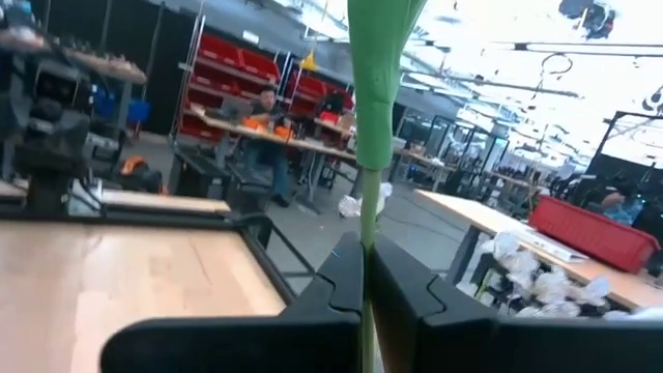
**distance camera pixel column 281, row 168
A) 23.1 m
B) 12.4 m
C) 3.6 m
D) 6.7 m**
C

**distance camera the thin green flower stem at column 370, row 123
A) 0.1 m
B) 0.3 m
C) 0.6 m
D) 0.2 m**
A

**distance camera pixel column 527, row 51
A) 4.4 m
B) 8.5 m**
A

**distance camera pixel column 52, row 278
A) 2.2 m
B) 4.8 m
C) 0.5 m
D) 1.0 m**
C

**distance camera pixel column 209, row 82
A) 3.9 m
B) 5.9 m
C) 8.9 m**
A

**distance camera pixel column 264, row 47
A) 4.3 m
B) 2.9 m
C) 6.5 m**
A

